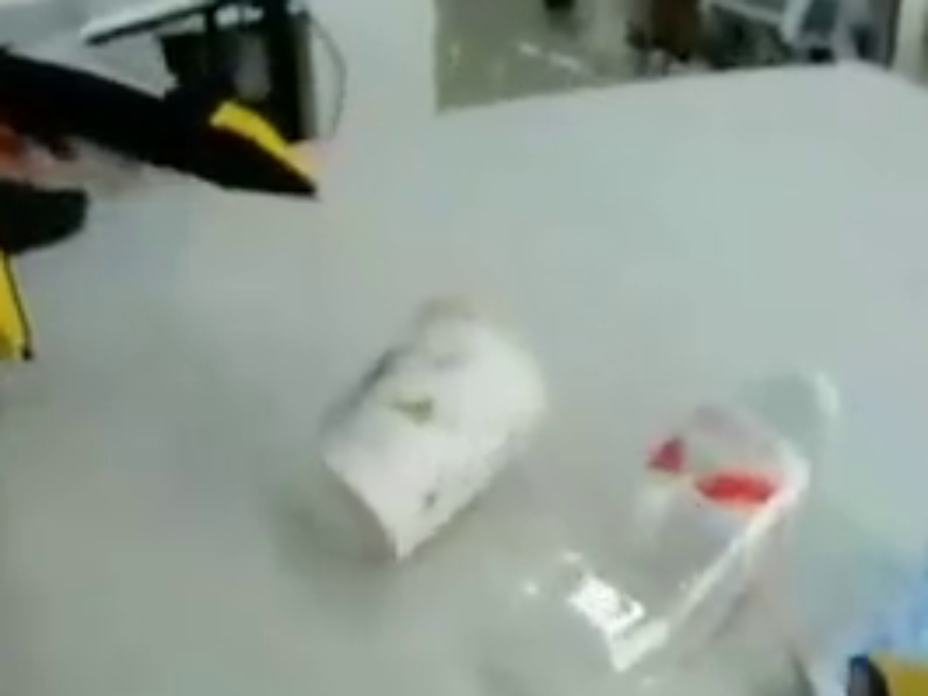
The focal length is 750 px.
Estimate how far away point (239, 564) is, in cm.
27.1
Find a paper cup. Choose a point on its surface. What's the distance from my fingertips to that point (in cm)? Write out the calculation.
Where the fingertips would meet: pixel (470, 652), depth ≈ 12.8 cm
Paper cup: pixel (449, 400), depth ≈ 25.7 cm
Forward = object depth - fingertip depth = 25.7 - 12.8 = 12.9 cm
Right of the fingertips ≈ 0.3 cm
Down from the fingertips ≈ -3.8 cm
Distance = sqrt(forward^2 + right^2 + down^2) = sqrt(12.9^2 + 0.3^2 + (-3.8)^2) = 13.5 cm
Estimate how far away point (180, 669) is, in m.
0.232
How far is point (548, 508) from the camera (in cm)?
29.0
